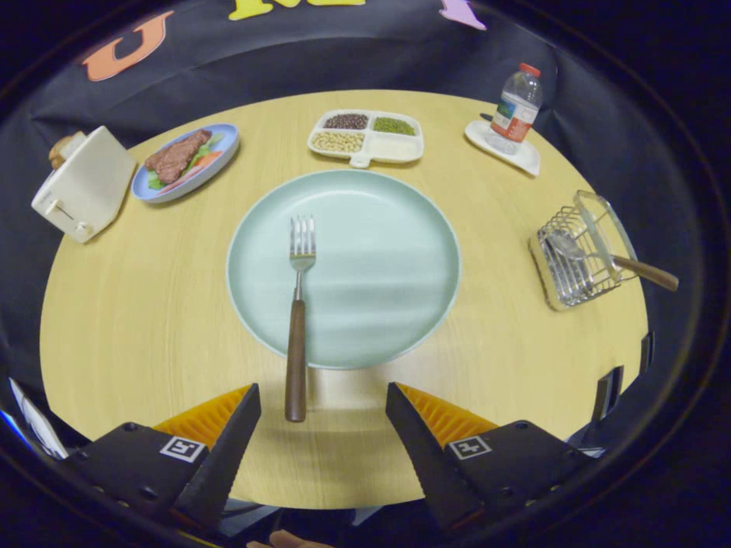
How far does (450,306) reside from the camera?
19.6 centimetres

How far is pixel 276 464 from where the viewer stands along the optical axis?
0.483 feet

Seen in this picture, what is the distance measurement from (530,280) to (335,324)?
213 millimetres

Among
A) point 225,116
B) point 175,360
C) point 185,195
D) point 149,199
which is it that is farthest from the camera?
point 225,116

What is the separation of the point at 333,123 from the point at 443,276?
319 mm

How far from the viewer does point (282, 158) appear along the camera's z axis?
0.303 m

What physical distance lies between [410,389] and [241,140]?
460 millimetres

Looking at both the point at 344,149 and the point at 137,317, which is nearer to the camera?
the point at 137,317

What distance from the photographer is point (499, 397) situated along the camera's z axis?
0.181m

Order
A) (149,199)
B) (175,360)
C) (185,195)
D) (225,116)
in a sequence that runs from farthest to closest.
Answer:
(225,116)
(185,195)
(149,199)
(175,360)

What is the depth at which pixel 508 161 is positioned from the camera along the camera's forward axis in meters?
0.310

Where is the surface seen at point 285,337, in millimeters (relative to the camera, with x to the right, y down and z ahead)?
(-63, 58, 188)

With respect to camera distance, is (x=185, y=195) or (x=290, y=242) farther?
(x=185, y=195)

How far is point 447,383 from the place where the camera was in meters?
0.190

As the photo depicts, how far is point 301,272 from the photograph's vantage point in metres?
0.219

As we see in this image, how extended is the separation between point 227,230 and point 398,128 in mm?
304

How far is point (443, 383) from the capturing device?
19.0 centimetres

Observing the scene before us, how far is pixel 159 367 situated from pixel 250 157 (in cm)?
34.7

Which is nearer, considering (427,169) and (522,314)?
(522,314)

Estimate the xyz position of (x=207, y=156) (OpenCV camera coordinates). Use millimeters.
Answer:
(-236, -216, 288)

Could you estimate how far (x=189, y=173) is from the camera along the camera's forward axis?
261 mm

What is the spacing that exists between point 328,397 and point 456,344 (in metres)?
0.122

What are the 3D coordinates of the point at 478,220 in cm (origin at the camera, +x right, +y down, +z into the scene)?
(13.3, -7.1, 26.3)
